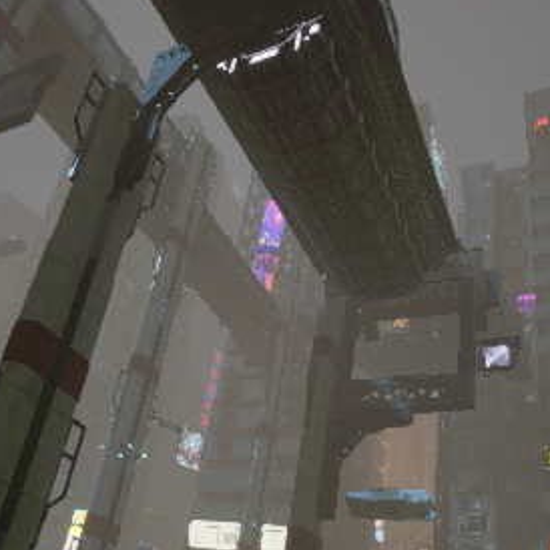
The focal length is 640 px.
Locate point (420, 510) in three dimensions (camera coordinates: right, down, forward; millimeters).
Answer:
(7303, 12128, 32396)

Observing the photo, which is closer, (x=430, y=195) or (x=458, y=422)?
(x=430, y=195)

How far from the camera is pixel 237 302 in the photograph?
52919 millimetres

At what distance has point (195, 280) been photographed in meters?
51.2

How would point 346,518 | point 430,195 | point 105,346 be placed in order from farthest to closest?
point 105,346, point 346,518, point 430,195

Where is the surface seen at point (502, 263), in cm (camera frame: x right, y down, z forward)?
(1937, -47, 5911)

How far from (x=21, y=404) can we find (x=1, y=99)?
16.8m

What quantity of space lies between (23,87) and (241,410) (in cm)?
4025

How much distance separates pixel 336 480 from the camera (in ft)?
87.8

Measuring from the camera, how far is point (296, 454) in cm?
5442

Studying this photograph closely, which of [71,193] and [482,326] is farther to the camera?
[482,326]

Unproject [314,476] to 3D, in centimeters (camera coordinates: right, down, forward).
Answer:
(158, 855, 2642)

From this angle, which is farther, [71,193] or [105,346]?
[105,346]

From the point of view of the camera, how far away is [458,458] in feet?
159

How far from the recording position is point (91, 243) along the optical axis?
1655 centimetres

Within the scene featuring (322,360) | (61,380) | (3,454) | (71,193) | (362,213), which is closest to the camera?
(3,454)

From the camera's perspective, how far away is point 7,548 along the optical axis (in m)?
12.2

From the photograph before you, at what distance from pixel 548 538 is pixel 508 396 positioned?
41.0 feet

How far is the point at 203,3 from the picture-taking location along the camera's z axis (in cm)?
1879

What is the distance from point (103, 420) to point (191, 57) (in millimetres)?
58207

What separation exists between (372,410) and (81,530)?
15461 millimetres

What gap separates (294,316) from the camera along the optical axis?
54.2 metres

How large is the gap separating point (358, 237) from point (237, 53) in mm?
8165
